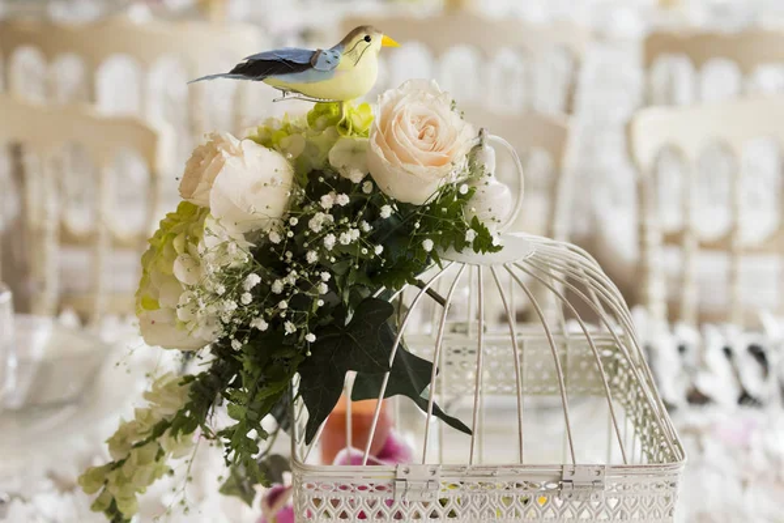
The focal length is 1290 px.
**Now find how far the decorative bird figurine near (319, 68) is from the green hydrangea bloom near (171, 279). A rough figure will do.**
~0.14 meters

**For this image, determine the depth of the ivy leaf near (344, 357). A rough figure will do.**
~0.70 meters

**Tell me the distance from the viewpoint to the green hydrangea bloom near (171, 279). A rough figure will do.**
~0.72 meters

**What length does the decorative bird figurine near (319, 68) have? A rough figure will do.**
~0.11 meters

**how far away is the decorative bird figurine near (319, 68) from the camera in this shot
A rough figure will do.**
~0.70 meters

